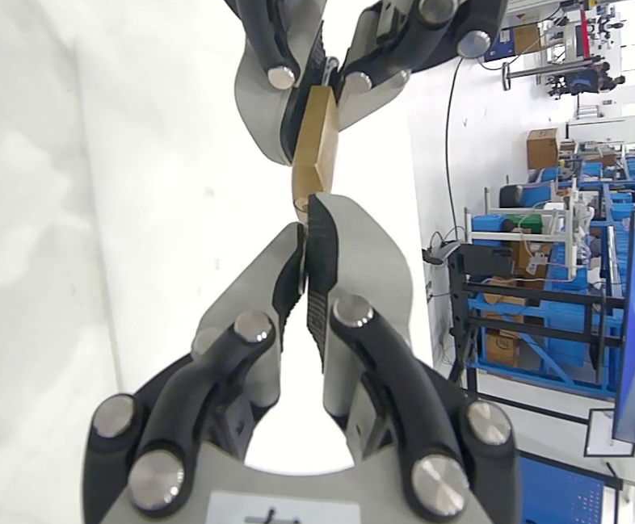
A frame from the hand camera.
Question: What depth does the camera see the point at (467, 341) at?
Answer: approx. 264.5 cm

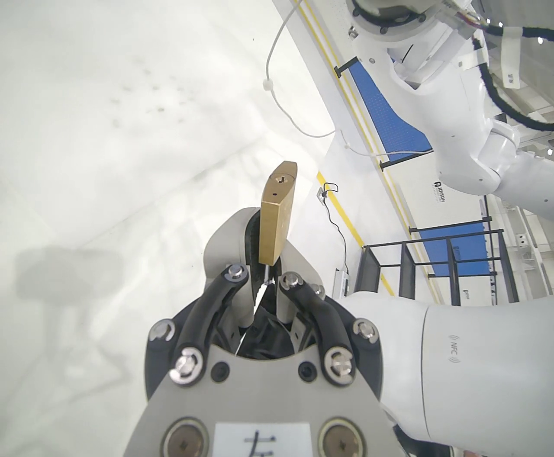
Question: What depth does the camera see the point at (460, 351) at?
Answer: approx. 27.0 cm

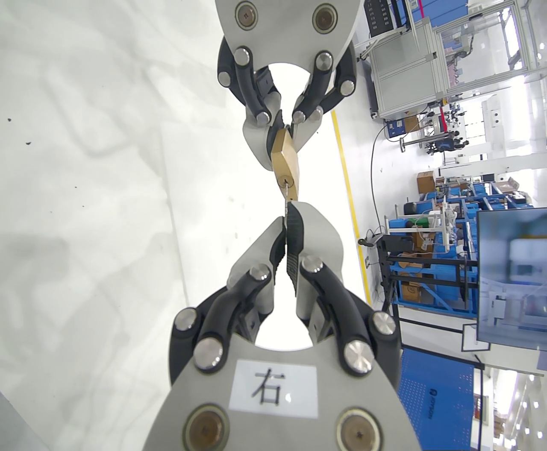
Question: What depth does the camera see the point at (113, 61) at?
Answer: approx. 17.9 cm

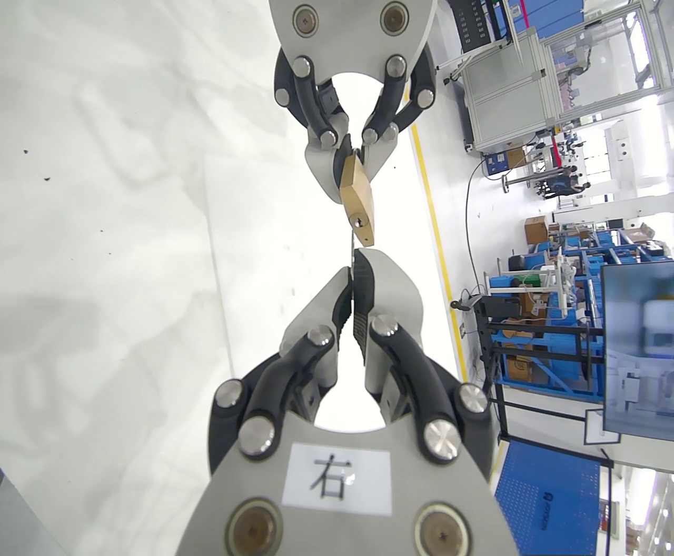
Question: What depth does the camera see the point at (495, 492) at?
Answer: approx. 237.3 cm

